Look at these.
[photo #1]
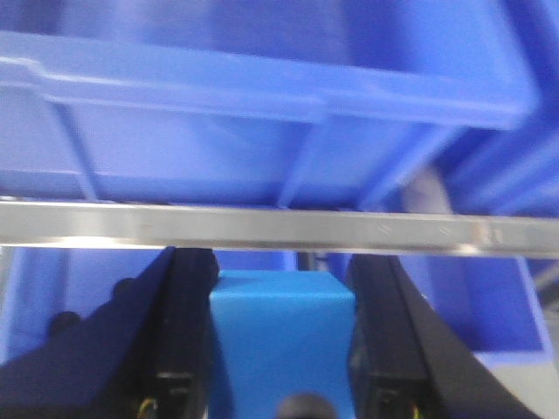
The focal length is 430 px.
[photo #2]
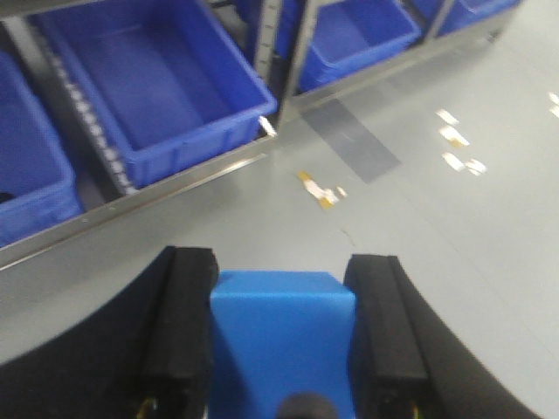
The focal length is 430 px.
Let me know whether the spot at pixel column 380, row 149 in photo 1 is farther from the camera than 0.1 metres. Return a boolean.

true

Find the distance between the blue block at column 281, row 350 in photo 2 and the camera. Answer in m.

about 0.103 metres

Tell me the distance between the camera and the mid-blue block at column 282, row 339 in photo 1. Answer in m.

about 0.098 metres

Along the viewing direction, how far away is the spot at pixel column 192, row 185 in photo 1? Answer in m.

about 0.316 metres

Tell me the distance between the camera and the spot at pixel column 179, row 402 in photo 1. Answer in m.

about 0.073 metres

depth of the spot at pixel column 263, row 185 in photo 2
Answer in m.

about 1.287 metres

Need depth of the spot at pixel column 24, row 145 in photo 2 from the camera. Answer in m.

about 1.176 metres

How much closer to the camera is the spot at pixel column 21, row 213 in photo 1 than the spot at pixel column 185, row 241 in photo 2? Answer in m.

0.873 metres

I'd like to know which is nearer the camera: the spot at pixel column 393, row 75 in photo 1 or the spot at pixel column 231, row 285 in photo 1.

the spot at pixel column 231, row 285 in photo 1

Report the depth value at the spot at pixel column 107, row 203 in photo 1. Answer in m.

about 0.330 metres

